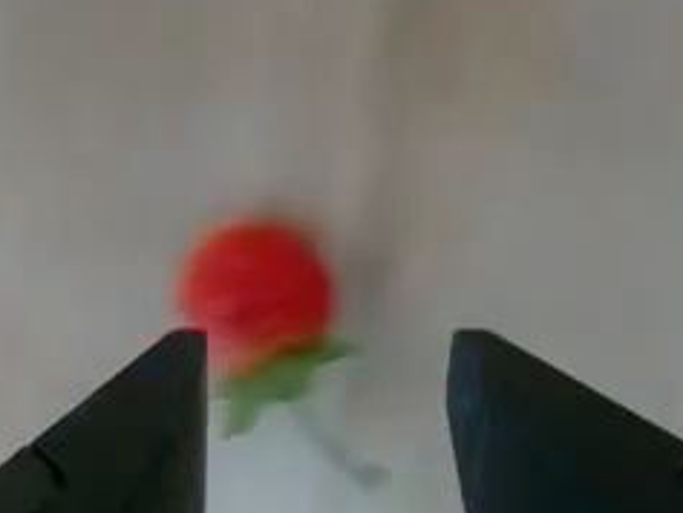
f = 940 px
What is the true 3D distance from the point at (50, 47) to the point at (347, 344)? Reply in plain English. It comes to 74 mm.
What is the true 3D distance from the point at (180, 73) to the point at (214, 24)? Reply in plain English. It comes to 10 mm.
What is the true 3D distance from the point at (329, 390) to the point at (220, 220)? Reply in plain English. It comes to 40 mm.
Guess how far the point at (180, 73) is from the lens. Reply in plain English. Roughly 147 mm from the viewpoint.
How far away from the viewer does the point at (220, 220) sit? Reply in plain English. It's about 159 mm away.
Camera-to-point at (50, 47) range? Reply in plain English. Close to 142 mm.
